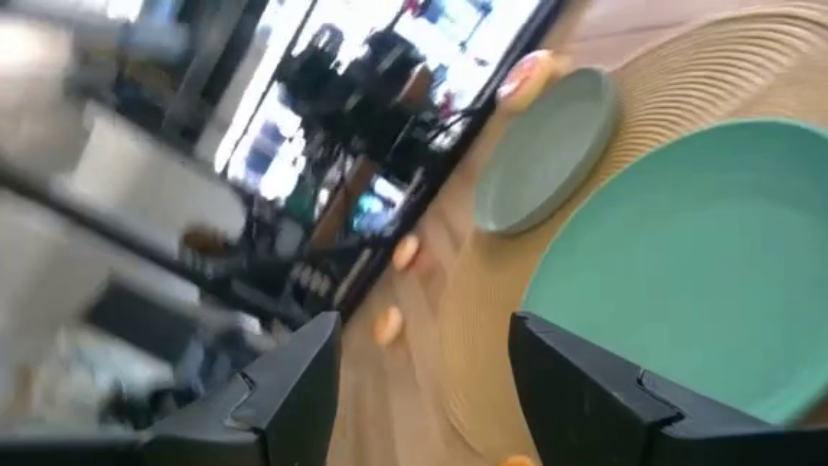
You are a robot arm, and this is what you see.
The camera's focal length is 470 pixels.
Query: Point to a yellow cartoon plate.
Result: can't see any yellow cartoon plate
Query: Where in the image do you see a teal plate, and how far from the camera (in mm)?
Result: <711, 267>, 241 mm
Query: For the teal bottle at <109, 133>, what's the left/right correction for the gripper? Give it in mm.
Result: not found
